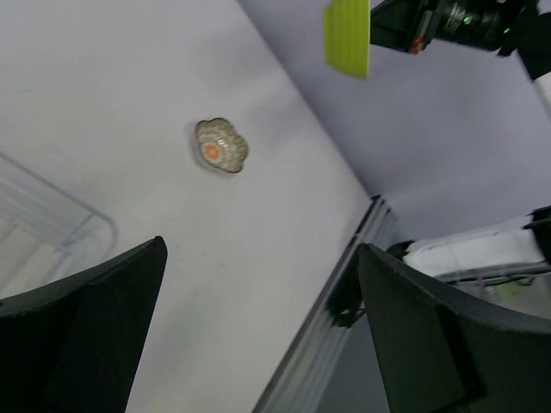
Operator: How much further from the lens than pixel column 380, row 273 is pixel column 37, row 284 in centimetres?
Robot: 24.6cm.
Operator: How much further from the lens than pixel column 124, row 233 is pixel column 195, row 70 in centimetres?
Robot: 16.9cm.
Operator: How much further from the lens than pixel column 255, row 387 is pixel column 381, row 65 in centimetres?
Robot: 22.7cm.
